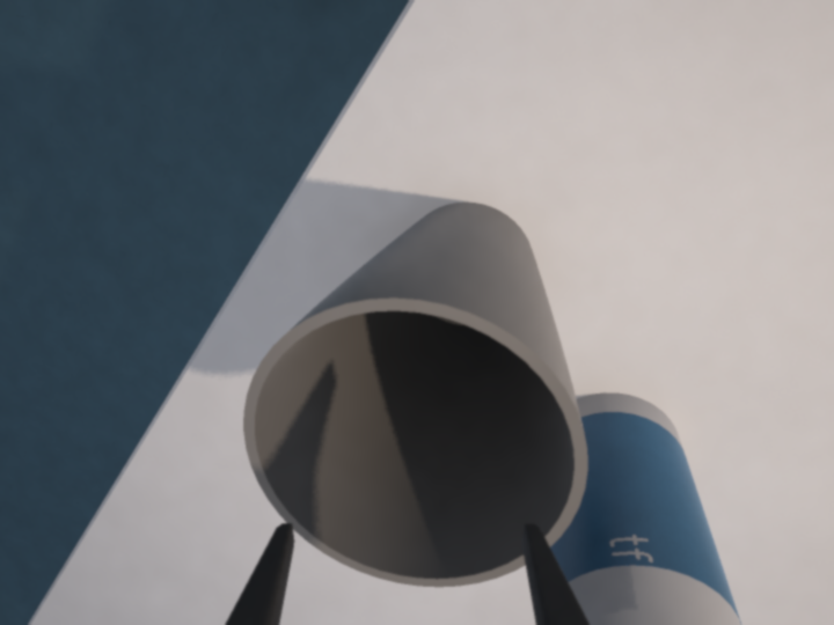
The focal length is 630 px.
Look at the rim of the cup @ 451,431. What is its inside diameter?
74 mm

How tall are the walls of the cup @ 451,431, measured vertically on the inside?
123 mm

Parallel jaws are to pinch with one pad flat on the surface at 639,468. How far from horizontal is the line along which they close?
0 deg

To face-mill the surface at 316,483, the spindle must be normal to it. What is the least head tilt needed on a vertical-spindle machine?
86 deg

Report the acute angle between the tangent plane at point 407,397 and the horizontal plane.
84 deg

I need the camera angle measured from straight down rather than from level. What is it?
27 deg

